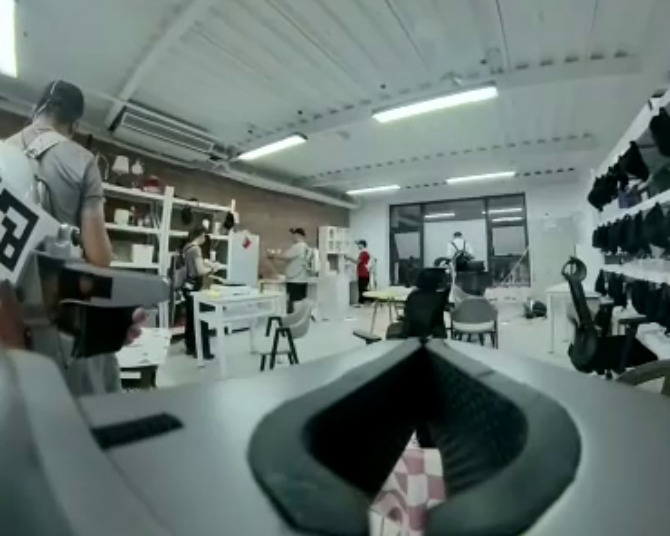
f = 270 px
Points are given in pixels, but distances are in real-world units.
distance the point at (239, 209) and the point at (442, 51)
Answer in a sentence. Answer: As the crow flies, the point at (239, 209) to the point at (442, 51) is 4.20 m.
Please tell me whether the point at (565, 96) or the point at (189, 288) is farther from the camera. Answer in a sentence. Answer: Seen from the camera, of the point at (565, 96) and the point at (189, 288) the further one is the point at (189, 288).
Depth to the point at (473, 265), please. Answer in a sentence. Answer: The depth of the point at (473, 265) is 3.92 m.
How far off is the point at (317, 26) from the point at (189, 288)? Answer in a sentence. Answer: The real-world distance between the point at (189, 288) and the point at (317, 26) is approximately 2.98 m.
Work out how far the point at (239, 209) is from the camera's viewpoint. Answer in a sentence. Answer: The point at (239, 209) appears at a camera distance of 4.94 m.
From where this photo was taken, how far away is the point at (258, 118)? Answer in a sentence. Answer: The depth at the point at (258, 118) is 3.27 m.
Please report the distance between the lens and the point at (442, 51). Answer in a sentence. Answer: The camera is separated from the point at (442, 51) by 1.68 m.
